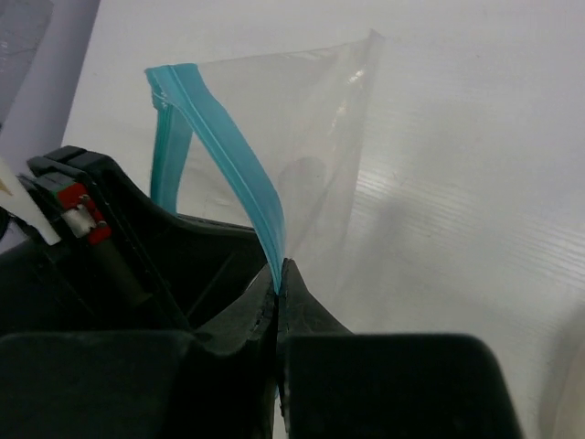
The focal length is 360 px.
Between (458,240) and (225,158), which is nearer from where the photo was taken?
(225,158)

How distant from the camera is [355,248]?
0.314 metres

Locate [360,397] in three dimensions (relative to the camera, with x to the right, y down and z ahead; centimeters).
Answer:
(0.6, 1.5, 3.0)

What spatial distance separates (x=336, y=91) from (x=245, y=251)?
209 millimetres

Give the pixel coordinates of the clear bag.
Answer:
(315,174)

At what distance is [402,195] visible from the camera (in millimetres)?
299

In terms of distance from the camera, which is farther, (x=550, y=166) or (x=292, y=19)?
(x=292, y=19)

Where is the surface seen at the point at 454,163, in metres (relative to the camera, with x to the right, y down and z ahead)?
(0.126, -0.046, 0.282)

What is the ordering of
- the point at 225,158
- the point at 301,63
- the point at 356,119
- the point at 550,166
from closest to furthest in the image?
the point at 225,158 → the point at 550,166 → the point at 356,119 → the point at 301,63

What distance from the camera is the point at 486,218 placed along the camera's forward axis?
0.268 meters

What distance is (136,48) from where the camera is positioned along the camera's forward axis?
0.478 metres

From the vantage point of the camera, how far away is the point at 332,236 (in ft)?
1.064

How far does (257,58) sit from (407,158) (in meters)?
0.199

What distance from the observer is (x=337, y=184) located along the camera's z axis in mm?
326

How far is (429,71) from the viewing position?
0.296m

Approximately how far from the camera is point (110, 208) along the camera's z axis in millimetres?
116

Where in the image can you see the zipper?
[239,160]

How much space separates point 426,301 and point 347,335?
273 mm

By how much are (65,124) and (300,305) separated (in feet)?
2.025
